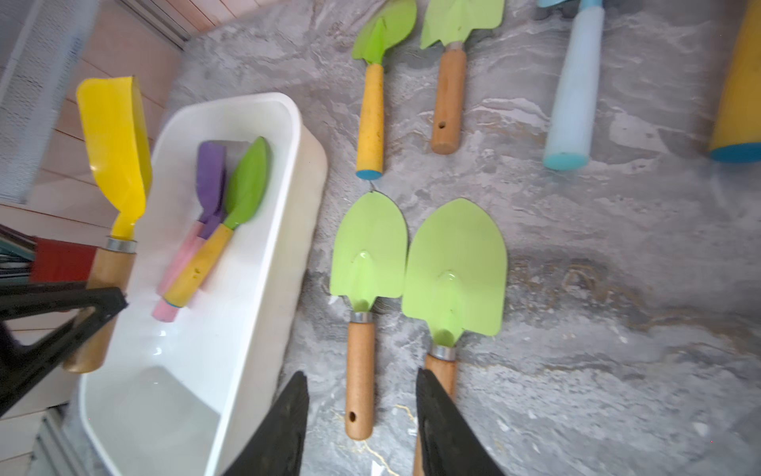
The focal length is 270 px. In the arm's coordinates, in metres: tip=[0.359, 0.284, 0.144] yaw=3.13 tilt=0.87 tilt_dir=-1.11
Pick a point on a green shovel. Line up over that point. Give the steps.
Green shovel: at (456, 280)
Where the gripper would land: (438, 354)
Gap right in the image ≈ 0.014 m
Gap up in the image ≈ 0.048 m
Image right, in the arm's axes = (cos(yaw), sin(yaw)) = (cos(3.13), sin(3.13)) = (-1.000, 0.012)
Image up, in the arm's axes = (-sin(yaw), cos(yaw)) = (-0.012, -1.000)
Move = gap right * image right + gap up * image up = 0.014 * (-1.000, 0.012) + 0.048 * (-0.012, -1.000) = (-0.015, -0.048) m
Target = tip + move = (0.359, 0.284) + (-0.015, -0.048) = (0.344, 0.236) m
Length of the move = sqrt((-0.015)^2 + (-0.048)^2) = 0.050 m
Lined up before the move (within 0.02 m)? 0.050 >= 0.02, so no
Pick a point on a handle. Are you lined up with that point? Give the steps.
Handle: at (371, 118)
Where the gripper would land: (438, 354)
Gap right in the image ≈ -0.046 m
Gap up in the image ≈ 0.188 m
Image right, in the arm's axes = (cos(yaw), sin(yaw)) = (cos(3.13), sin(3.13)) = (-1.000, 0.012)
Image up, in the arm's axes = (-sin(yaw), cos(yaw)) = (-0.012, -1.000)
Move = gap right * image right + gap up * image up = -0.046 * (-1.000, 0.012) + 0.188 * (-0.012, -1.000) = (0.044, -0.189) m
Target = tip + move = (0.359, 0.284) + (0.044, -0.189) = (0.403, 0.095) m
Length of the move = sqrt(0.044^2 + (-0.189)^2) = 0.194 m
Lined up (within 0.02 m)? 0.194 >= 0.02, so no
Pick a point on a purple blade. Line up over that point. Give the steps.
Purple blade: at (210, 172)
Where the gripper would land: (438, 354)
Gap right in the image ≈ -0.273 m
Gap up in the image ≈ 0.187 m
Image right, in the arm's axes = (cos(yaw), sin(yaw)) = (cos(3.13), sin(3.13)) = (-1.000, 0.012)
Image up, in the arm's axes = (-sin(yaw), cos(yaw)) = (-0.012, -1.000)
Move = gap right * image right + gap up * image up = -0.273 * (-1.000, 0.012) + 0.187 * (-0.012, -1.000) = (0.271, -0.190) m
Target = tip + move = (0.359, 0.284) + (0.271, -0.190) = (0.630, 0.094) m
Length of the move = sqrt(0.271^2 + (-0.190)^2) = 0.331 m
Lined up before the move (within 0.02 m)? 0.331 >= 0.02, so no
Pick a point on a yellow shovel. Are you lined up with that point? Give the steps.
Yellow shovel: at (107, 98)
Where the gripper would land: (438, 354)
Gap right in the image ≈ -0.167 m
Gap up in the image ≈ 0.148 m
Image right, in the arm's axes = (cos(yaw), sin(yaw)) = (cos(3.13), sin(3.13)) = (-1.000, 0.012)
Image up, in the arm's axes = (-sin(yaw), cos(yaw)) = (-0.012, -1.000)
Move = gap right * image right + gap up * image up = -0.167 * (-1.000, 0.012) + 0.148 * (-0.012, -1.000) = (0.165, -0.150) m
Target = tip + move = (0.359, 0.284) + (0.165, -0.150) = (0.524, 0.134) m
Length of the move = sqrt(0.165^2 + (-0.150)^2) = 0.223 m
Lined up (within 0.02 m)? 0.223 >= 0.02, so no
